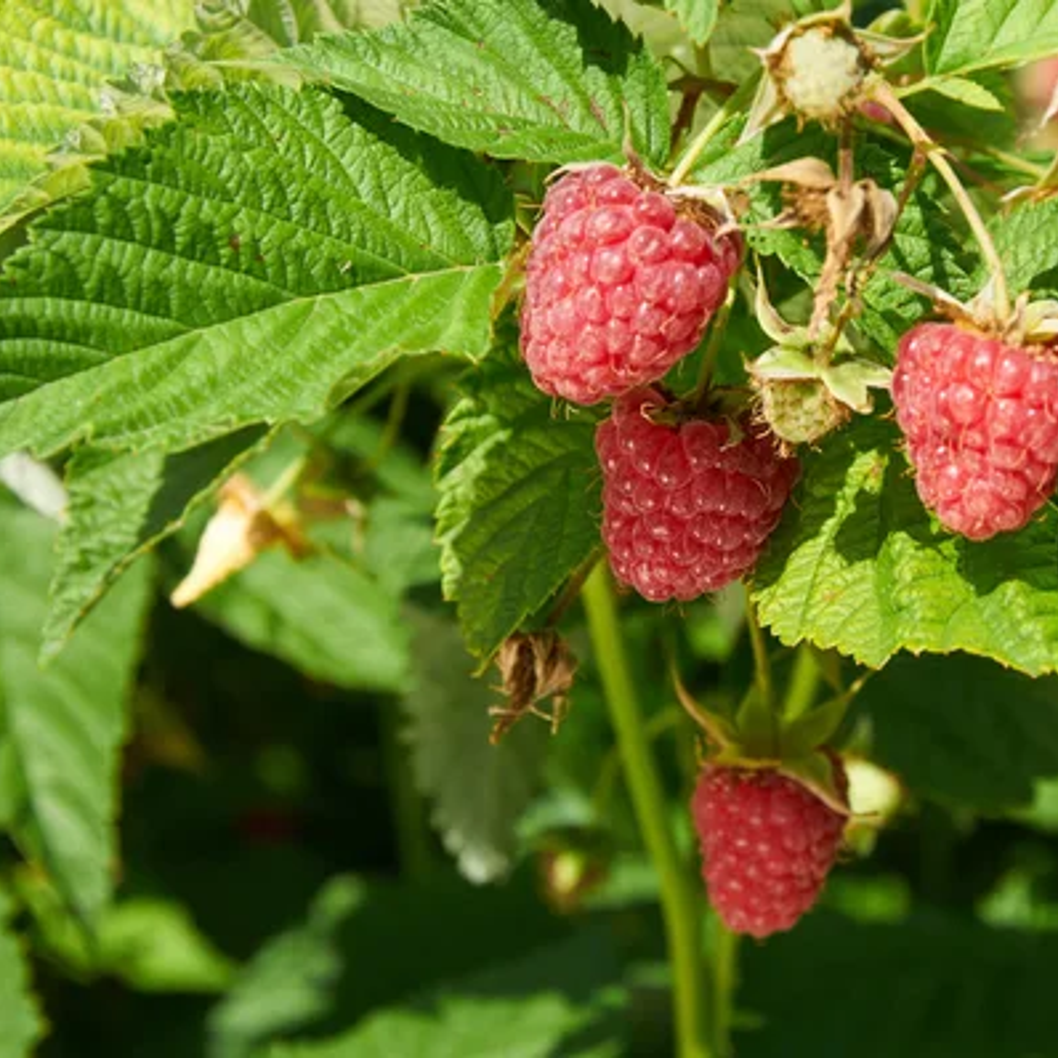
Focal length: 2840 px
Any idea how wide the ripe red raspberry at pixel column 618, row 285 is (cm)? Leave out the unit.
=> 2.1
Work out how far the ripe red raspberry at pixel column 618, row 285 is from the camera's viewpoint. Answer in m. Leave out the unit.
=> 0.263
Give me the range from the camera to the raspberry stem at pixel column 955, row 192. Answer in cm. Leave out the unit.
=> 26.9
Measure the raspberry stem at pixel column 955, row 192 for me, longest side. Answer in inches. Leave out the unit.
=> 1.0
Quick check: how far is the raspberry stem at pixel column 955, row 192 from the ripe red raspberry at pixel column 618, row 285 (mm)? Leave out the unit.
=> 34
